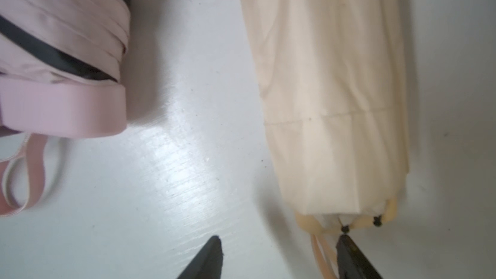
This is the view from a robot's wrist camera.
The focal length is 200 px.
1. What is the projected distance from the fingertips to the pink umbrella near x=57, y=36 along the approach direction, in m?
0.024 m
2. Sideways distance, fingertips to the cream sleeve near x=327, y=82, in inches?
0.7 in to the right
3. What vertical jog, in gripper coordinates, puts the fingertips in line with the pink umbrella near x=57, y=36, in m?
0.085 m up
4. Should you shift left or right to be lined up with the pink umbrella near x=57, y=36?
left
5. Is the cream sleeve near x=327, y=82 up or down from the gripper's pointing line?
up
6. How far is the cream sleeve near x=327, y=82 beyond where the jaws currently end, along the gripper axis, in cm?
1.3 cm
